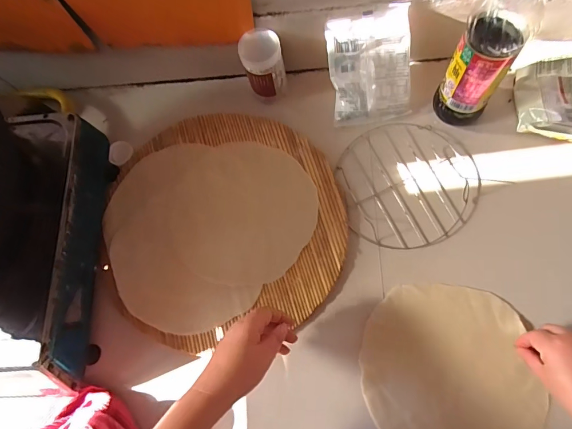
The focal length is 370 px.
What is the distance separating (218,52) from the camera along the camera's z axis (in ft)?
1.928

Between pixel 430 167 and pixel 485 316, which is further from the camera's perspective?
pixel 430 167

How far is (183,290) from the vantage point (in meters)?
0.515

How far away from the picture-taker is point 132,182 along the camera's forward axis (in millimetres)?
569

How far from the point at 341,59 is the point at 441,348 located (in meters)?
0.417

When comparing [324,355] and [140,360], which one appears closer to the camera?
[324,355]

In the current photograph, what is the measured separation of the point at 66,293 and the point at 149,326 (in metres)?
0.110

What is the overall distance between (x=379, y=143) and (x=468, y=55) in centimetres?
16.6

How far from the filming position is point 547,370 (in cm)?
37.6

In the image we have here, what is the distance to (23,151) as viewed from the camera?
0.491 meters

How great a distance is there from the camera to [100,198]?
1.849 feet

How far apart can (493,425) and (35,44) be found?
0.760 m

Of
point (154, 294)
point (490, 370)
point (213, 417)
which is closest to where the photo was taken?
point (213, 417)

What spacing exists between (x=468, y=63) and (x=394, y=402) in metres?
0.424

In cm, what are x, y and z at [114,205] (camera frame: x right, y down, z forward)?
(-25.4, -1.3, 56.2)

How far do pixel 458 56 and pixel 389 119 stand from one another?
134mm

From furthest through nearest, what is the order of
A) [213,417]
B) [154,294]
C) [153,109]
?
[153,109]
[154,294]
[213,417]

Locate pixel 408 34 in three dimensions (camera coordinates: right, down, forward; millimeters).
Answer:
(165, -242, 489)

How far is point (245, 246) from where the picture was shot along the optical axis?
1.716 feet

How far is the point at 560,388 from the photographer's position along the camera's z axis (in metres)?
0.360

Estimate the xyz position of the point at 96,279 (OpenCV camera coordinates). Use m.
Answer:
(-0.269, 0.092, 0.539)

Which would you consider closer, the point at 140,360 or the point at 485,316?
the point at 485,316

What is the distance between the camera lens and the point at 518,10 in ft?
1.305
